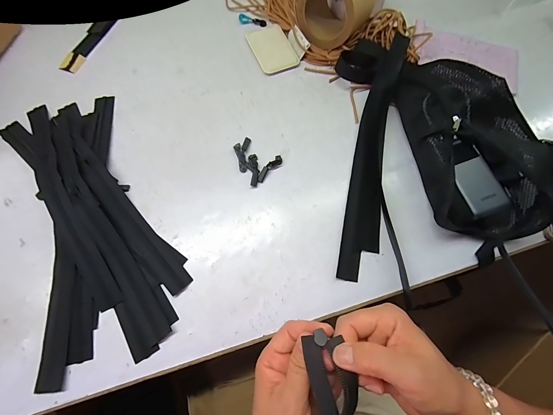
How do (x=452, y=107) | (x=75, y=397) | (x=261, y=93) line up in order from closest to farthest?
(x=75, y=397) < (x=452, y=107) < (x=261, y=93)

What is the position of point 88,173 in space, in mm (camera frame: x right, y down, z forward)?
(-256, -47, 362)

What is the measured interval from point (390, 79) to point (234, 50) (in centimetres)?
27.3

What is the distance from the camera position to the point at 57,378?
30.2 cm

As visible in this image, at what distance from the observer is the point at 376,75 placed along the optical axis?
0.43m

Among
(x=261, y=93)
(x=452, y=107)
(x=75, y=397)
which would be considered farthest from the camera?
(x=261, y=93)

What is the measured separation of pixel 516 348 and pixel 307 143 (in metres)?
1.08

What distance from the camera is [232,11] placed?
512mm

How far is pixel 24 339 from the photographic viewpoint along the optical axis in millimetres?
315

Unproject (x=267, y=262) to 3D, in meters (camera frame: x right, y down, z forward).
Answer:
(-0.012, 0.074, 0.356)

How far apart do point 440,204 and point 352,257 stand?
5.39 inches

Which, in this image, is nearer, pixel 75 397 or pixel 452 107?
pixel 75 397

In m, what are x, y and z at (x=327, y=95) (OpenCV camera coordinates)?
(0.086, -0.190, 0.451)

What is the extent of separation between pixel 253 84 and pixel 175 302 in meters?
0.36

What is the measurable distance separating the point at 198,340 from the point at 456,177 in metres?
0.39

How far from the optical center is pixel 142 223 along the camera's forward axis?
36.5 centimetres

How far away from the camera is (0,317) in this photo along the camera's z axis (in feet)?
1.06

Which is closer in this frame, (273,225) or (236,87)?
(273,225)

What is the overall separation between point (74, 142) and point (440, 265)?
1.770ft

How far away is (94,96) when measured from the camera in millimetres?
437

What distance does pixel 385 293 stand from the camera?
34.6cm

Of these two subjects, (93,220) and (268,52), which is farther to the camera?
(268,52)

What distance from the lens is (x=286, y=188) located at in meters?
0.39
